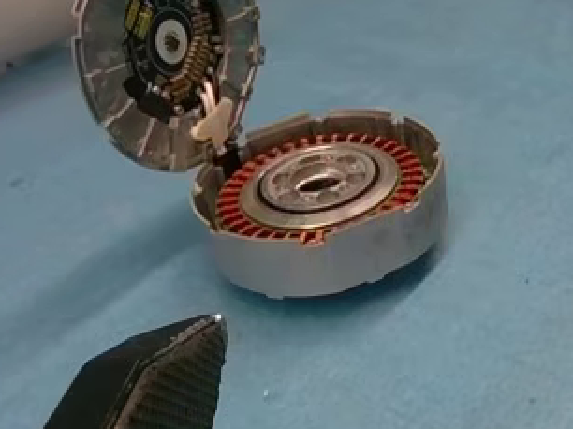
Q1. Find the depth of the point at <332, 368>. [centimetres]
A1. 23.5 centimetres

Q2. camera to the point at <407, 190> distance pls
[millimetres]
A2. 257 millimetres

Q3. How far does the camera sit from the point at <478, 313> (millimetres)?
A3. 241 millimetres

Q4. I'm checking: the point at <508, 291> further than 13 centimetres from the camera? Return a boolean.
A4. true

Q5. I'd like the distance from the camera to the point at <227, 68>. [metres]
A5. 0.283 metres

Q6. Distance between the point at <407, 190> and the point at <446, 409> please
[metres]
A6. 0.080 metres

